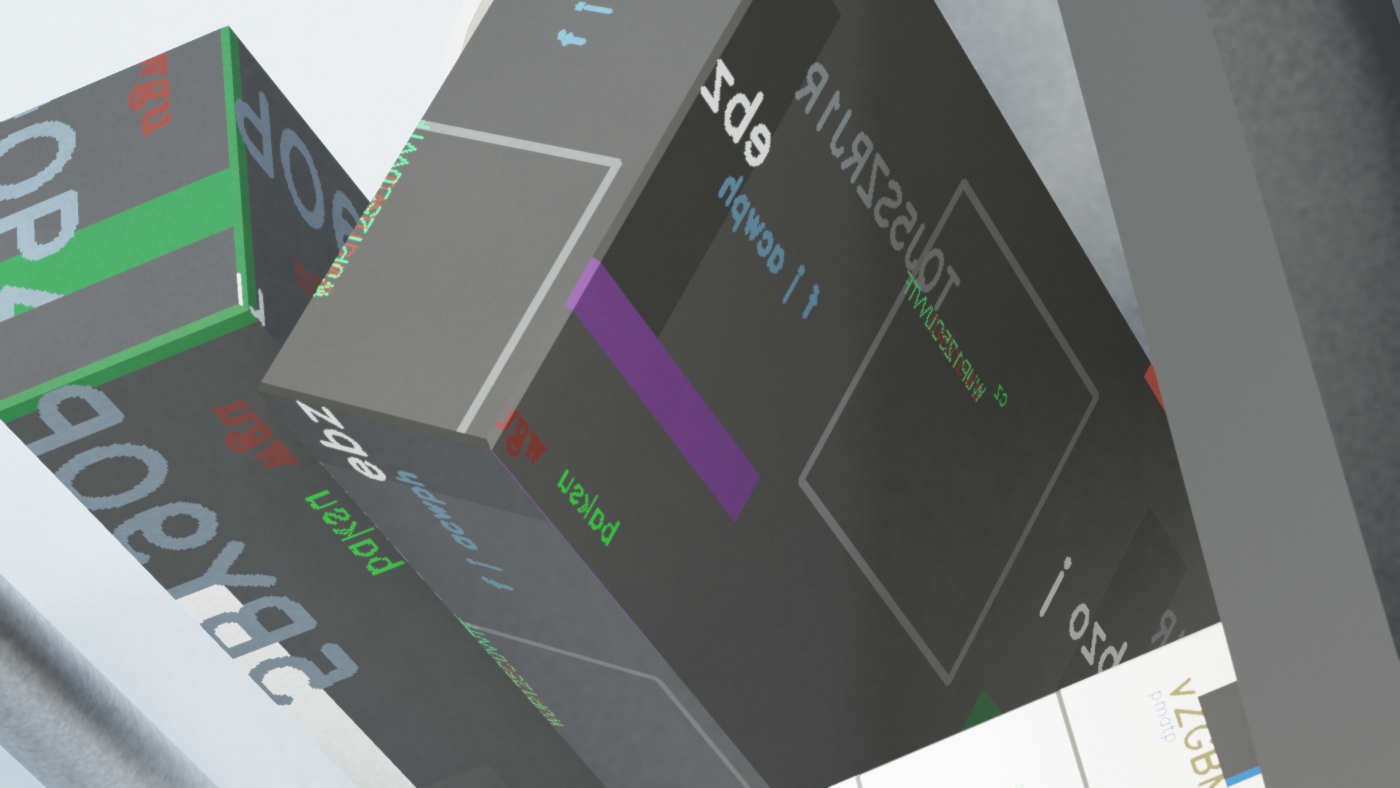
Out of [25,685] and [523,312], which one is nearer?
[523,312]

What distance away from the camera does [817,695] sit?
1.762 ft

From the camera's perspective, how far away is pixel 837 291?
0.524 metres

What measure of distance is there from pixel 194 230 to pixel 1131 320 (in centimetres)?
21.4

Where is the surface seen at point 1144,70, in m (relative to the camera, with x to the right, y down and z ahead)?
(0.043, -0.031, 0.407)

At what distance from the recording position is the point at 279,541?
1.748 feet

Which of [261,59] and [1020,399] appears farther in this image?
[261,59]

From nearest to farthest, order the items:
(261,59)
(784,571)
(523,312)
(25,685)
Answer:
(523,312)
(784,571)
(25,685)
(261,59)

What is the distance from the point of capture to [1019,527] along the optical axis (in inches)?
22.37

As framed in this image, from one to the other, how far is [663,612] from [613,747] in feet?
0.155

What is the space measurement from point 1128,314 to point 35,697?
7.26 inches

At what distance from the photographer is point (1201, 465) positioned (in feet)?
1.238

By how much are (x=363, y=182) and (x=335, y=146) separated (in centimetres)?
1.3

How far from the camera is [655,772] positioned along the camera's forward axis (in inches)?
21.66

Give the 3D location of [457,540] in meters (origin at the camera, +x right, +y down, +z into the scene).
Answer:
(-0.029, 0.018, 0.508)

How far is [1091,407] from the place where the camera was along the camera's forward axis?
577 millimetres

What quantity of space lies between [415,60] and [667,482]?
29.7cm

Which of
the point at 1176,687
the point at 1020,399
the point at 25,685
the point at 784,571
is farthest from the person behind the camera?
the point at 25,685

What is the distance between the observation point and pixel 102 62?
0.825 meters

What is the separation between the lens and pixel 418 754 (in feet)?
1.874

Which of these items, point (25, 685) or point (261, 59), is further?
point (261, 59)

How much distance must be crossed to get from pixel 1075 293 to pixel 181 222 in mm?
127

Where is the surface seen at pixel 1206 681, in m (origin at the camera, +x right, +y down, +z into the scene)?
(0.053, 0.030, 0.445)
